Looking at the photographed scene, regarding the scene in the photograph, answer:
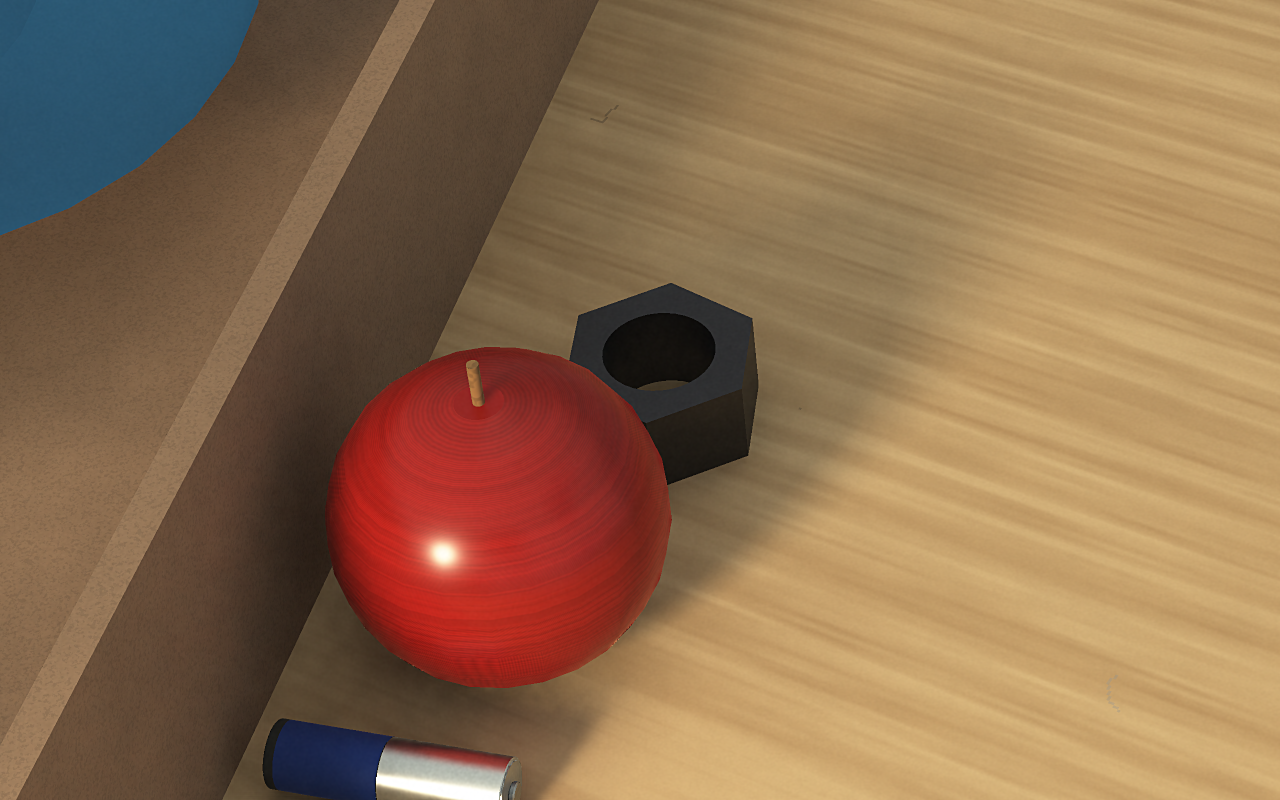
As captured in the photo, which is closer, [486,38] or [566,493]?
[566,493]

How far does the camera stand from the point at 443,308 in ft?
2.583

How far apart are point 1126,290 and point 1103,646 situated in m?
0.108

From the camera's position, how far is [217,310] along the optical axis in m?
0.797

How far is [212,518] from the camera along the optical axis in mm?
669

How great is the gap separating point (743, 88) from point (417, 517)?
21.2 cm

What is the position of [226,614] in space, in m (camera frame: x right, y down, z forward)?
(-0.082, 0.042, 0.683)

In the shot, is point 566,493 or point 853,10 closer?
point 566,493

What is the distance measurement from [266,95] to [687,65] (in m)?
0.104

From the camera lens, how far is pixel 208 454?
0.663 m

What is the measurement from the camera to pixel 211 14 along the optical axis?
0.814 m

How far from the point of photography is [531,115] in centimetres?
83.2

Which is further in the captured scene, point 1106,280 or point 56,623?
point 1106,280

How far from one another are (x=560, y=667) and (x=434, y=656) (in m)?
0.025

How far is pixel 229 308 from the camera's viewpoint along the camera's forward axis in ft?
2.614

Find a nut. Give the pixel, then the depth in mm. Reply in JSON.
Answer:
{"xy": [677, 351], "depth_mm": 763}

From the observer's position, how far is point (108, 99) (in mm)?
794

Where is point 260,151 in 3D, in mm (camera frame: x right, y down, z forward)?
(-92, -60, 837)
